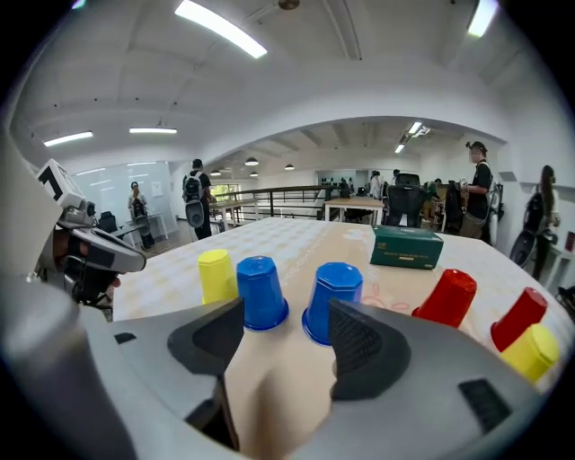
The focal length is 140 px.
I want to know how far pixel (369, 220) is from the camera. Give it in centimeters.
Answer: 300.8 cm
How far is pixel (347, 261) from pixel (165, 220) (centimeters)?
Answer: 487.8 cm
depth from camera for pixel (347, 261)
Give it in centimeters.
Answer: 29.5 cm
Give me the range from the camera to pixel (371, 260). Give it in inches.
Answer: 10.6 in
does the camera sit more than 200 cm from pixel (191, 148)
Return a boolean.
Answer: True
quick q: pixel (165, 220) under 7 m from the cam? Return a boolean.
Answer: True
